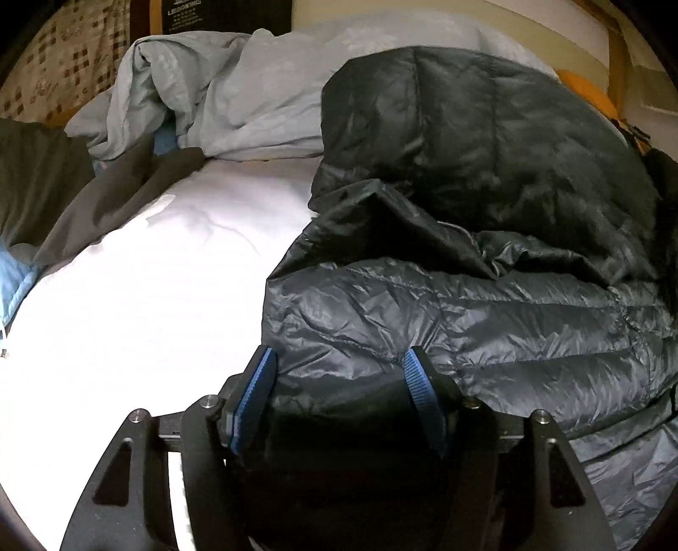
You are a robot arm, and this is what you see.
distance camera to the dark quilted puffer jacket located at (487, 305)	12.6 centimetres
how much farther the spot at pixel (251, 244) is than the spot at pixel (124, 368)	7.6 centimetres
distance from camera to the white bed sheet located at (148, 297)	15.2 centimetres
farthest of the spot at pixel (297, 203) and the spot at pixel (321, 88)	the spot at pixel (321, 88)
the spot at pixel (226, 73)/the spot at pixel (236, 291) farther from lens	the spot at pixel (226, 73)
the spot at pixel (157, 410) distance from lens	10.0 centimetres
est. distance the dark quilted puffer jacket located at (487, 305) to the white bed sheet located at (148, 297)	22.1 centimetres
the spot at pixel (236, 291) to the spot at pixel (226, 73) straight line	51.2 centimetres
